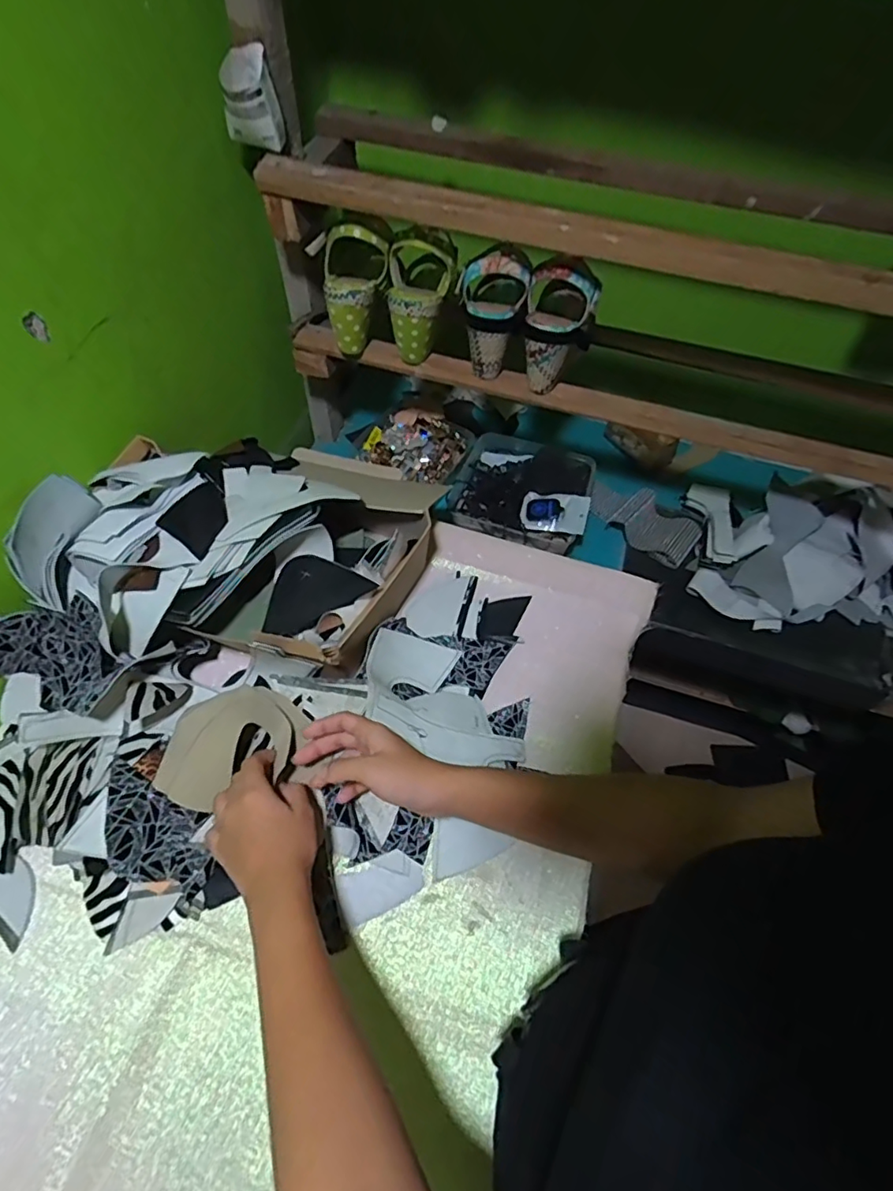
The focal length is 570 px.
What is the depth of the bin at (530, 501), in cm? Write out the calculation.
Edge pixels: (455, 479), (588, 516)
Actual size across the view: about 21.7 cm
Size in pixels = sqrt((588 - 455)^2 + (516 - 479)^2) = 138 px
Depth = focal length * actual size / size in pixels = 570 * 21.7 / 138 = 89.6 cm
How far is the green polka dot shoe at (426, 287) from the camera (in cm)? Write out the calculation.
Edge pixels: (425, 228), (416, 365)
Actual size across the view: about 16.7 cm
Size in pixels = sqrt((425 - 416)^2 + (365 - 228)^2) = 137 px
Depth = focal length * actual size / size in pixels = 570 * 16.7 / 137 = 69.5 cm
